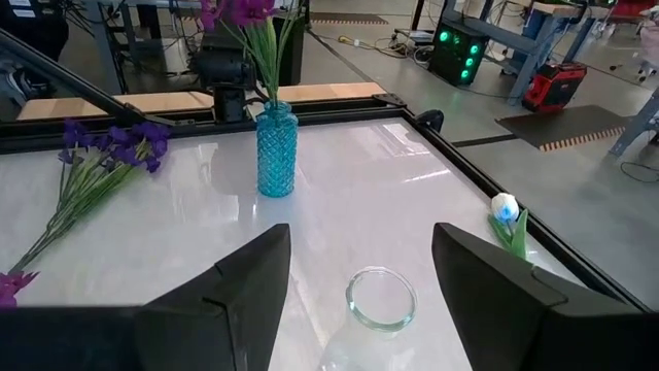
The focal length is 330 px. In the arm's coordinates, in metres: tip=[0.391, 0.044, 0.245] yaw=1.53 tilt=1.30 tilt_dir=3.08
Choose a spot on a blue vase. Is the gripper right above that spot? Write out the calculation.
Blue vase: pixel (275, 152)
Where the gripper would land: below the picture
Error right in the picture: about -0.072 m
Error up in the picture: about 0.308 m
Picture right, in the arm's axes = (cos(yaw), sin(yaw)) = (cos(1.53), sin(1.53)) = (0.041, 0.999)
Picture up, in the arm's axes = (-sin(yaw), cos(yaw)) = (-0.999, 0.041)
Move = error right * picture right + error up * picture up = -0.072 * (0.041, 0.999) + 0.308 * (-0.999, 0.041) = (-0.311, -0.059) m
New position = tip + move = (0.391, 0.044) + (-0.311, -0.059) = (0.080, -0.015) m
Distance to move = sqrt((-0.311)^2 + (-0.059)^2) = 0.317 m
Lined up (within 0.02 m)? 0.317 >= 0.02, so no
